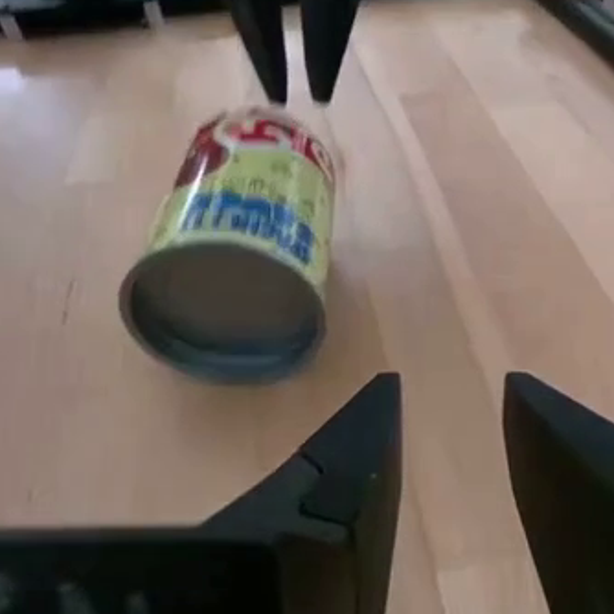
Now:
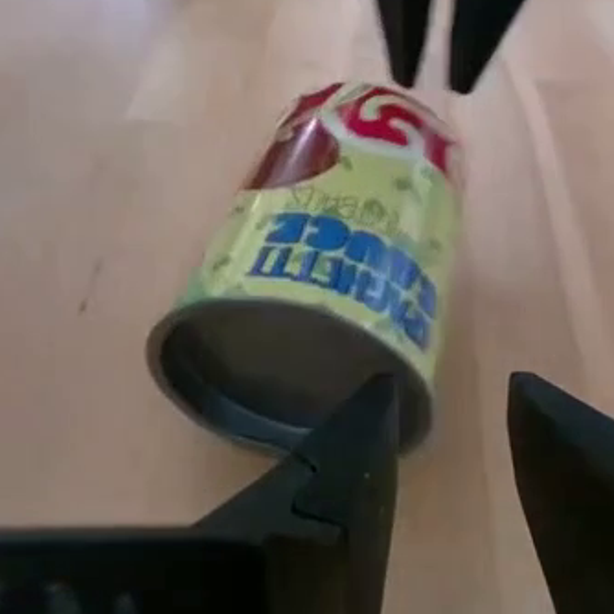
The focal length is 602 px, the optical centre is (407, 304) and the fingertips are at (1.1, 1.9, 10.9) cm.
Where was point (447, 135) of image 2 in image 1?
[313, 134]
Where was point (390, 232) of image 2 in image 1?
[272, 196]
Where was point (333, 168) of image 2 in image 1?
[226, 163]
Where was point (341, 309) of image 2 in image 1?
[243, 242]
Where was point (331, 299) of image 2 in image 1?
[235, 237]
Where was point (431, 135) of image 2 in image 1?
[298, 134]
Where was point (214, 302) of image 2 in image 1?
[159, 252]
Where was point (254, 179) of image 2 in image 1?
[175, 183]
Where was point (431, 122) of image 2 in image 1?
[298, 126]
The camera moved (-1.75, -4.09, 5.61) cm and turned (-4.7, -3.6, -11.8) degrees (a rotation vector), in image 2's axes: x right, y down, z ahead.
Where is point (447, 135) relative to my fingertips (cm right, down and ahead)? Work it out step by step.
Match in image 1: (313, 134)
Lens distortion: small
With the camera's turn undone = (313, 134) rotated by (4.7, 3.6, 11.8) degrees = (392, 69)
Shift in y = 69 - 135 = -66 px
Pixels from centre = 69 - 304 = -235 px
Depth = (focal length * move down - pixels from centre * move ahead) / shift = (602 * (-4.09) - (-235) * 5.61) / (-66) = (-2462.18 - (-1318.35)) / (-66) = -1143.83 / (-66) = 17.3 cm
Right of the camera = (x - centre x) * depth / focal length = (447 - 407) * 17.3 / 602 = 1.1 cm
Down from the camera = (y - centre y) * depth / focal length = (135 - 304) * 17.3 / 602 = -4.9 cm
Offset = (right, down, depth) - fingertips = (1.1, -4.9, 17.3) - (1.1, 1.9, 10.9) = (0.0, -6.8, 6.4) cm
Between the fingers? no
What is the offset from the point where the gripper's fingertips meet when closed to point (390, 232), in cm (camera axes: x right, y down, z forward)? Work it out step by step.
Match in image 1: (272, 196)
Lens distortion: small
With the camera's turn undone = (272, 196) rotated by (4.7, 3.6, 11.8) degrees = (339, 124)
Shift in y = 124 - 232 = -108 px
Pixels from centre = 124 - 304 = -180 px
Depth = (focal length * move down - pixels from centre * move ahead) / shift = (602 * (-4.09) - (-180) * 5.61) / (-108) = (-2462.18 - (-1009.8)) / (-108) = -1452.38 / (-108) = 13.4 cm
Right of the camera = (x - centre x) * depth / focal length = (390 - 407) * 13.4 / 602 = -0.4 cm
Down from the camera = (y - centre y) * depth / focal length = (232 - 304) * 13.4 / 602 = -1.6 cm
Offset = (right, down, depth) - fingertips = (-0.4, -1.6, 13.4) - (1.1, 1.9, 10.9) = (-1.5, -3.5, 2.5) cm
Between the fingers? no
